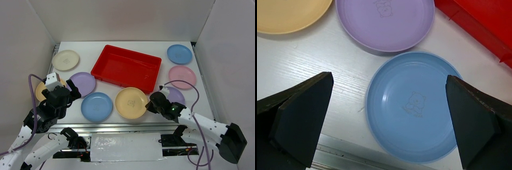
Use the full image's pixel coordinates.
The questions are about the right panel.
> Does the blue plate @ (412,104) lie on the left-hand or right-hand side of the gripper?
right
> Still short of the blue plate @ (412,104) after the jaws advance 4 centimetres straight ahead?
yes
